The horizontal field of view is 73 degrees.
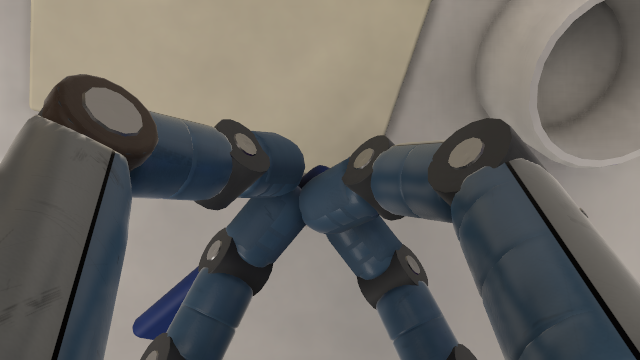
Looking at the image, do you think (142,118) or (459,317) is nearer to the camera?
(142,118)

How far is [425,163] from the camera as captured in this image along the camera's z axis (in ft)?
0.35

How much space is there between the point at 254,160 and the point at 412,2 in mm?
178

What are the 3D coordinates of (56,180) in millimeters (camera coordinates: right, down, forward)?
(-42, 0, 70)

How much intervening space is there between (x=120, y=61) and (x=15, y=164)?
8.19 inches

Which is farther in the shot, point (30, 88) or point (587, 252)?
point (30, 88)

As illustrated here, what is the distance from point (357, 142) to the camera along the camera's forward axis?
28.6cm

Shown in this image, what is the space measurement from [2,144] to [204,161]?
24.6 centimetres

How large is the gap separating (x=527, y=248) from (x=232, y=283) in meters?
0.10

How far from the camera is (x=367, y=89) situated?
27.2cm

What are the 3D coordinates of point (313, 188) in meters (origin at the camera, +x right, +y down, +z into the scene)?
(-0.002, 0.003, 0.146)

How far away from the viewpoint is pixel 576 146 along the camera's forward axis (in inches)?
10.20

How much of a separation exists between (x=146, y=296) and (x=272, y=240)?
22.8cm

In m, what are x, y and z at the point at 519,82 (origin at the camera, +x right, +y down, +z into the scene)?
(0.103, -0.050, 0.223)

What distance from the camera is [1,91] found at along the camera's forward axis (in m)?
0.27

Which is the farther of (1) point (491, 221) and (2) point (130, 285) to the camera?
(2) point (130, 285)

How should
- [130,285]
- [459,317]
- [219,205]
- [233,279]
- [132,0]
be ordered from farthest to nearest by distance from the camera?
[459,317], [130,285], [132,0], [233,279], [219,205]

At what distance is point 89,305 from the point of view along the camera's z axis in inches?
2.42

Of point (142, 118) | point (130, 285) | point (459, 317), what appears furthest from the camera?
point (459, 317)

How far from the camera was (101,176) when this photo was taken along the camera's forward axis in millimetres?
76

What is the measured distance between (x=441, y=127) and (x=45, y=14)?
0.815ft

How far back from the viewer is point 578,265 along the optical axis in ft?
0.21

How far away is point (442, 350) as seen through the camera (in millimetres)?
145
